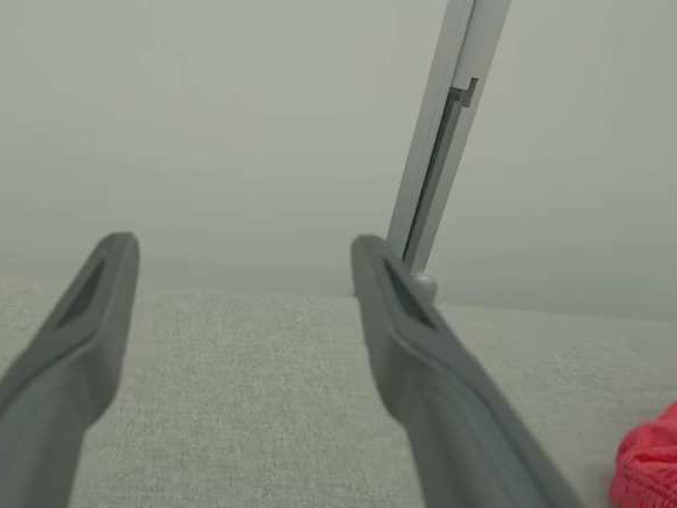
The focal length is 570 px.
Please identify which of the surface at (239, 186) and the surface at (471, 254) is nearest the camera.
the surface at (239, 186)
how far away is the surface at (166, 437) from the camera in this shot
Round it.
0.28 m
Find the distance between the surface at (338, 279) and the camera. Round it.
0.77 m
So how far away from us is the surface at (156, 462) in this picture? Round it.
0.27 m
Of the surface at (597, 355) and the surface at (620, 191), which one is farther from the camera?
the surface at (620, 191)
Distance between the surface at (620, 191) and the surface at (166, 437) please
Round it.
0.70 m
